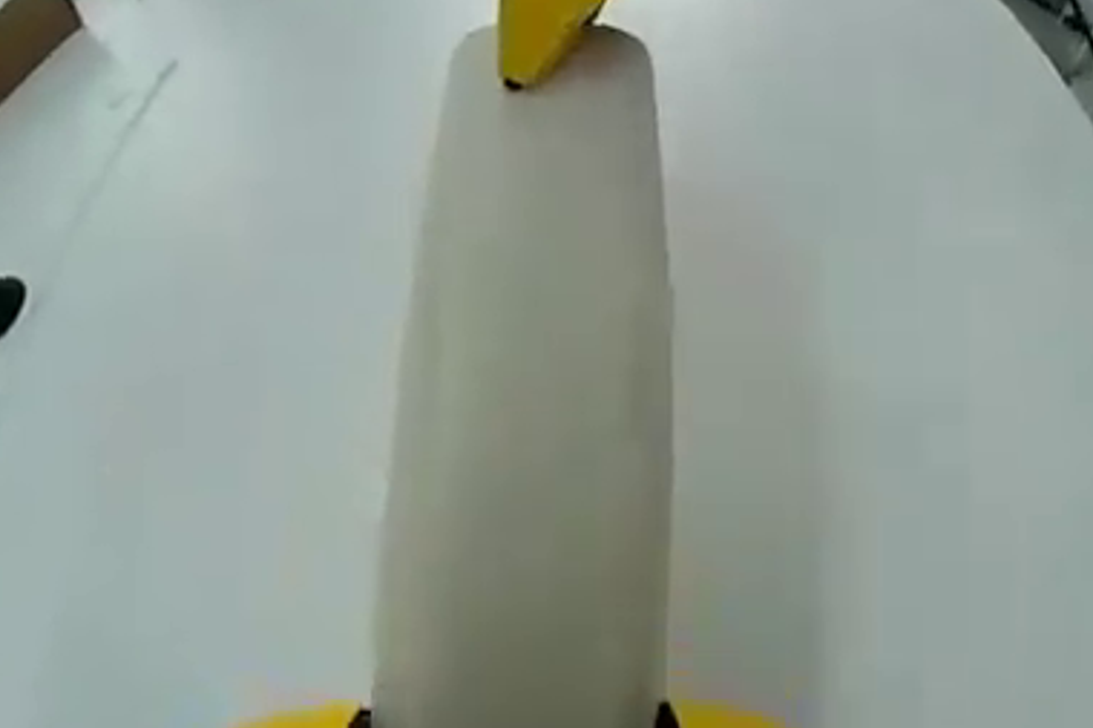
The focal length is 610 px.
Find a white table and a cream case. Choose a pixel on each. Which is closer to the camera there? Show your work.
White table: pixel (933, 453), depth ≈ 15.3 cm
Cream case: pixel (522, 510), depth ≈ 10.6 cm
Compare the depths: 10.6 < 15.3
Answer: cream case
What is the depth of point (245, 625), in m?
0.161
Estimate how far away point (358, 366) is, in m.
0.187
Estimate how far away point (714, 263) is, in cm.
18.4
